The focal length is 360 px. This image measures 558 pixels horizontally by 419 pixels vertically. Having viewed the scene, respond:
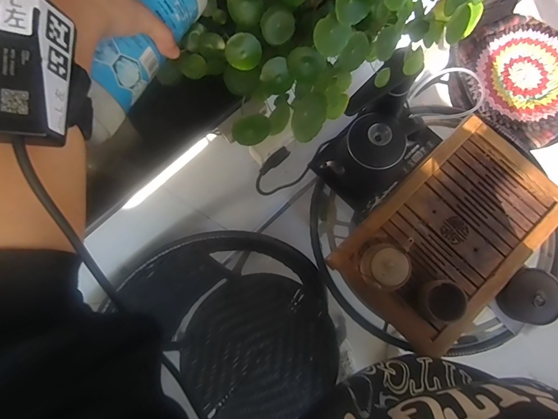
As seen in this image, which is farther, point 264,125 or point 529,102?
point 529,102

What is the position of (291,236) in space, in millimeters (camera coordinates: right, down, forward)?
(53, 107, 1437)

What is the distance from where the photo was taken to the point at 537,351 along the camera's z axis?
121.8cm

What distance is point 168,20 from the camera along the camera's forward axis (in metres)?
0.35

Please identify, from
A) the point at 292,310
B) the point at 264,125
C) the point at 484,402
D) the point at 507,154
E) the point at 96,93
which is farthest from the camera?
the point at 292,310

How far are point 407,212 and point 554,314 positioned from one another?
0.34 metres

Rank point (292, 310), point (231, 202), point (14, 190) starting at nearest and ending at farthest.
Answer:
point (14, 190)
point (292, 310)
point (231, 202)

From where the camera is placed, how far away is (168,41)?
341mm

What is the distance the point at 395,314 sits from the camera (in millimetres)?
702

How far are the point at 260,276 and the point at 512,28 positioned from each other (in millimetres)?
1097

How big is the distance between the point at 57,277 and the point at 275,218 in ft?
3.96

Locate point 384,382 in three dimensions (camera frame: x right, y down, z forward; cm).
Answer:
(10.0, 16.4, 33.3)

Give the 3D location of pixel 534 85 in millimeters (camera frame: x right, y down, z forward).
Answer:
(784, -381, 1043)

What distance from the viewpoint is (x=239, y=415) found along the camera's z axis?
0.91 meters

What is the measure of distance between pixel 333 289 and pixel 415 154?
1.147ft

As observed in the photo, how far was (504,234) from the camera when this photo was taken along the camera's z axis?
28.17 inches

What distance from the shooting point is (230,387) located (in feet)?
3.07

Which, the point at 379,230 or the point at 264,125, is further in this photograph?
the point at 379,230

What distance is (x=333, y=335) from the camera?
934 millimetres

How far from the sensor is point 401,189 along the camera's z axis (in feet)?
2.51

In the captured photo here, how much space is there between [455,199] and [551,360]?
93.4cm

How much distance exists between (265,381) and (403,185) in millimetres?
610
